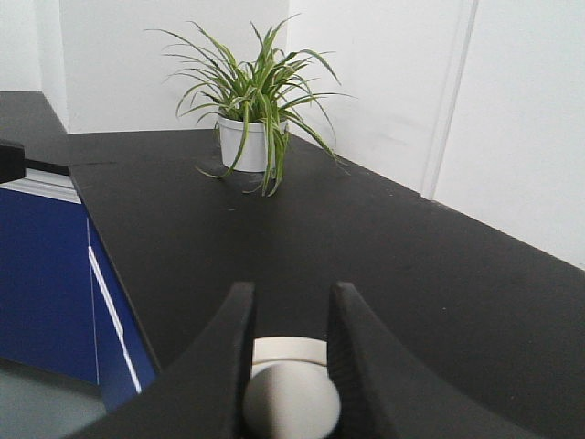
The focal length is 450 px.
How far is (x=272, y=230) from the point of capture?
2.744 feet

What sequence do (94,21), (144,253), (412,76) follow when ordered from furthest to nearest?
(94,21) > (412,76) > (144,253)

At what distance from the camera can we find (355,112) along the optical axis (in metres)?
1.289

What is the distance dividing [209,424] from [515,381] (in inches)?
22.98

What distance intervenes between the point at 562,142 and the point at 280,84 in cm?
59.2

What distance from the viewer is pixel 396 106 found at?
3.794 feet

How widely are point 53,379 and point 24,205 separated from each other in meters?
0.630

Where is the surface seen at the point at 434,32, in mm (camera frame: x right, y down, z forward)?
(314, -387, 1027)

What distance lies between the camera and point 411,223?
3.083 ft

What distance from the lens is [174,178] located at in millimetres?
1035

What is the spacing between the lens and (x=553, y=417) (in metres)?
0.499

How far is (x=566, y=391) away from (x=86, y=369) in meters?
1.299

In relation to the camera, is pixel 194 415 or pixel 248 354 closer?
pixel 194 415

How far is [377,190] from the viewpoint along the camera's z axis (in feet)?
3.608

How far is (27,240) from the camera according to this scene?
1.223 m

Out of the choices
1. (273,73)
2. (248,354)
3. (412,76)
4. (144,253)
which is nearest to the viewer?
(248,354)

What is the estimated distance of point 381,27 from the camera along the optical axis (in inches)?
45.75

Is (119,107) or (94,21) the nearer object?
(94,21)

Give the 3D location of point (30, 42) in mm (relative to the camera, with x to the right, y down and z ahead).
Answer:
(-1016, -620, 1746)

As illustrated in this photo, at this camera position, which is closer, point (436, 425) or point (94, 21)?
point (436, 425)

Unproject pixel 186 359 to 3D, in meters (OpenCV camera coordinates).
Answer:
(-0.019, 0.028, 0.080)

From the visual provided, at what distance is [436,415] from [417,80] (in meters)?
1.104

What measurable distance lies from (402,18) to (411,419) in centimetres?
116.6
